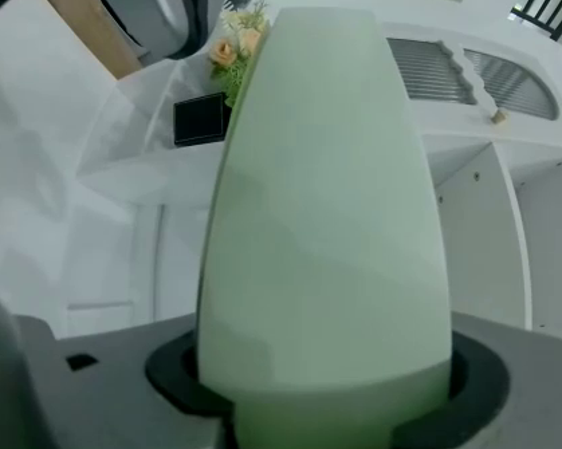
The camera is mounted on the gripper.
**Question:** Which is at less depth: the point at (148, 312) or the point at (424, 133)?
1: the point at (424, 133) 2: the point at (148, 312)
**Answer:** 1

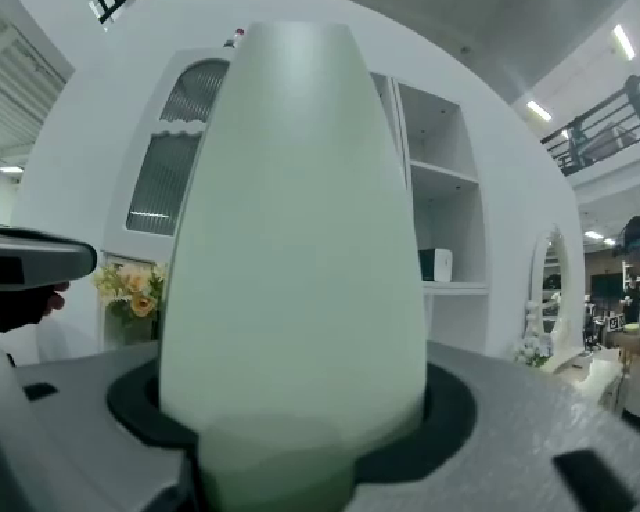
**Question:** Which is at less depth: the point at (341, 313) or the point at (151, 247)?
1: the point at (341, 313) 2: the point at (151, 247)
**Answer:** 1

